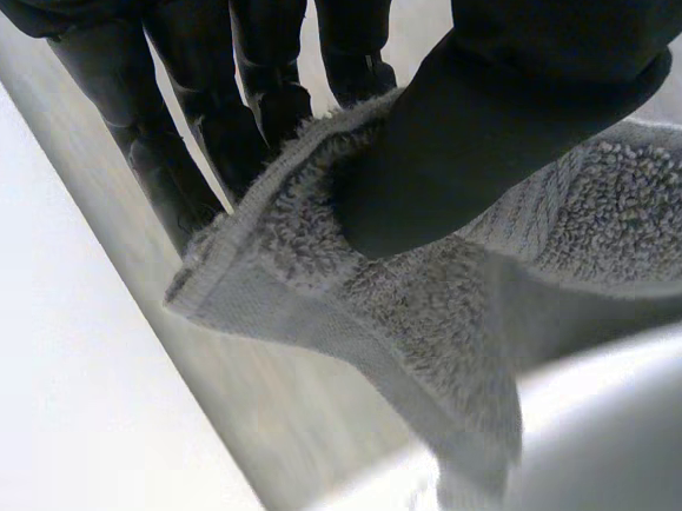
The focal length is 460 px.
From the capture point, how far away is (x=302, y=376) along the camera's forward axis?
0.60m

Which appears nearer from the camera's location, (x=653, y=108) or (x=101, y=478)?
(x=101, y=478)

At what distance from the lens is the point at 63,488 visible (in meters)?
0.44

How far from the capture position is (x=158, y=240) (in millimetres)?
624

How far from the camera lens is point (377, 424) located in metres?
0.59

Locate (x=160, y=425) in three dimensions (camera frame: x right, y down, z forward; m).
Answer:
(-0.208, 0.196, 0.522)

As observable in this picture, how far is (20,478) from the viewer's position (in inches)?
16.93

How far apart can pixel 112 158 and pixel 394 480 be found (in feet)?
1.88

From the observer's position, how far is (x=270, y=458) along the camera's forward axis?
0.61m

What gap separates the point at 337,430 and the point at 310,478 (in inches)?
2.96

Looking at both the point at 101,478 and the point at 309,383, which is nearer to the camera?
the point at 101,478

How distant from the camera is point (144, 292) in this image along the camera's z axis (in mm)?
625

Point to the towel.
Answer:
(428, 320)

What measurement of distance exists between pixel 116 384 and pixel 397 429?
346 mm

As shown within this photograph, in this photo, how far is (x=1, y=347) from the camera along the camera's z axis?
0.49 meters

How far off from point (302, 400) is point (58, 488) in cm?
28.1

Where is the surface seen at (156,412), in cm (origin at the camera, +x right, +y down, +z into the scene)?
(-21.5, 18.3, 52.8)
